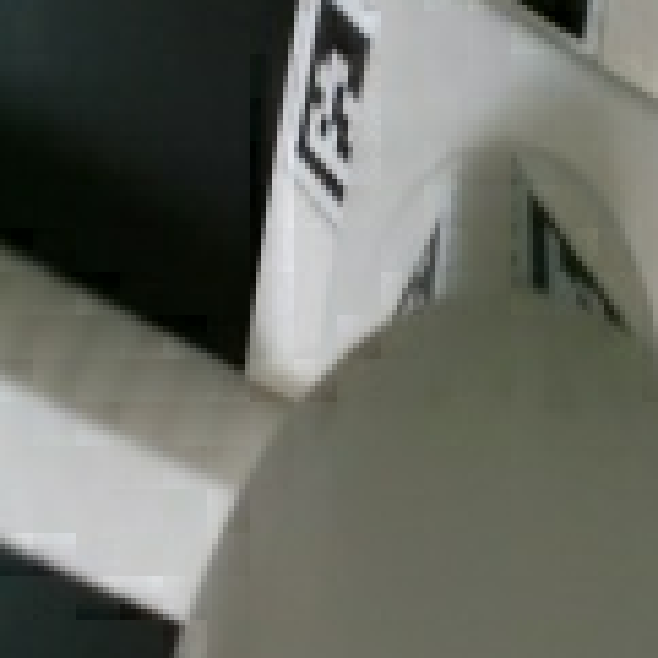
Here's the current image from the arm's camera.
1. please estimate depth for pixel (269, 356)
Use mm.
The camera is 191 millimeters from pixel (269, 356).
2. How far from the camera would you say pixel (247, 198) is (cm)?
About 20 centimeters.
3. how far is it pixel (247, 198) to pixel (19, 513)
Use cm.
Looks like 6 centimeters.
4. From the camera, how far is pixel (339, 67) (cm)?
Depth: 17 centimeters.
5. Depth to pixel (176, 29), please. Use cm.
About 19 centimeters from the camera.
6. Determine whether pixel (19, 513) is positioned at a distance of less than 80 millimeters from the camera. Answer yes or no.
no
